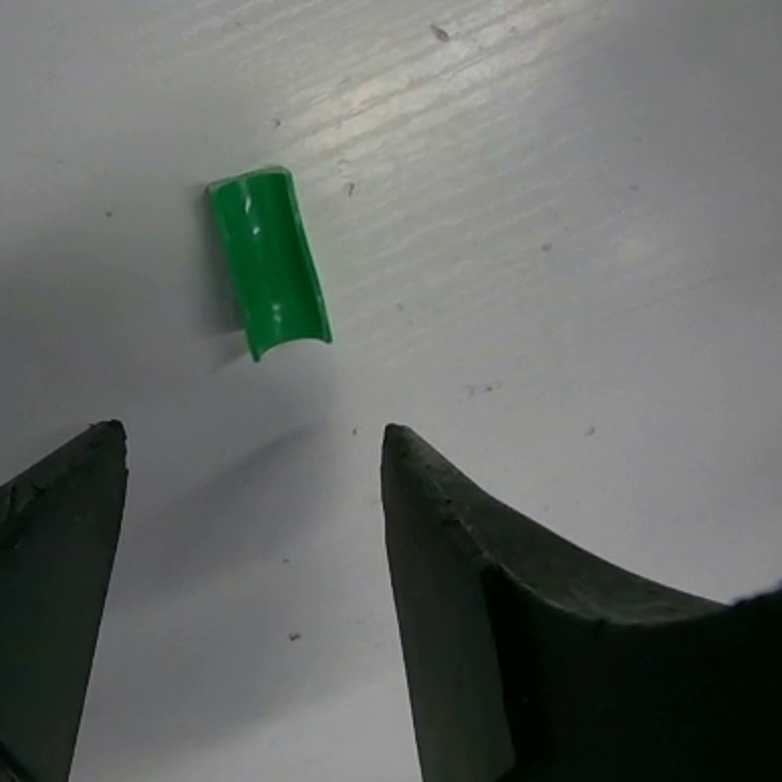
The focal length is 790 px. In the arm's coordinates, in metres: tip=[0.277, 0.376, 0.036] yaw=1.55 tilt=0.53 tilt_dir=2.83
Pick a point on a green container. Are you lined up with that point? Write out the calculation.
Green container: at (254, 206)
Spot straight below the gripper: (236, 390)
Gap right in the image ≈ 0.004 m
Gap up in the image ≈ 0.041 m
Image right, in the arm's axes = (cos(yaw), sin(yaw)) = (cos(1.55), sin(1.55)) = (0.021, 1.000)
Image up, in the arm's axes = (-sin(yaw), cos(yaw)) = (-1.000, 0.021)
Move = gap right × image right + gap up × image up = 0.004 × (0.021, 1.000) + 0.041 × (-1.000, 0.021) = (-0.041, 0.005) m
Target = tip + move = (0.277, 0.376) + (-0.041, 0.005) = (0.236, 0.381) m
Length of the move = √((-0.041)² + 0.005²) = 0.041 m
Lined up (within 0.02 m)? 0.041 ≥ 0.02, so no
